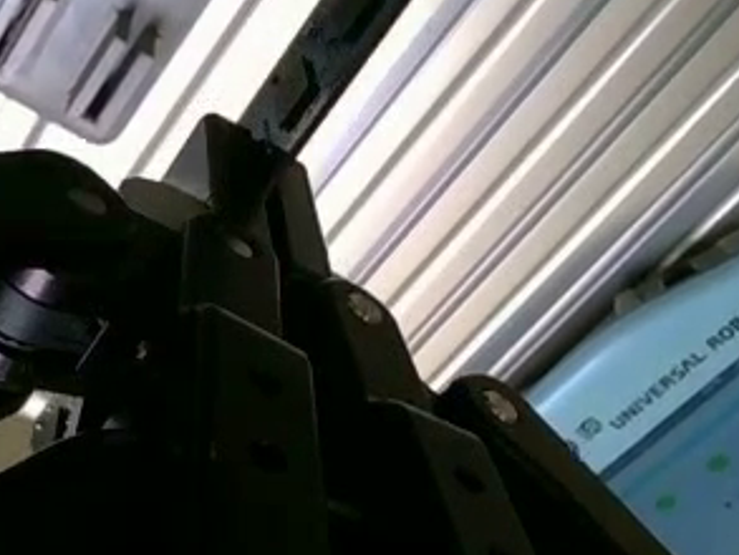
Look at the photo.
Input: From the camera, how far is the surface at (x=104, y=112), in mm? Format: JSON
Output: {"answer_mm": 321}
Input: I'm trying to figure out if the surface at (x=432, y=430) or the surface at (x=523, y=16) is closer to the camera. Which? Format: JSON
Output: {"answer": "surface at (x=432, y=430)"}
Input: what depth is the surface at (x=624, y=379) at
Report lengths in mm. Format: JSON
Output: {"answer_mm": 404}
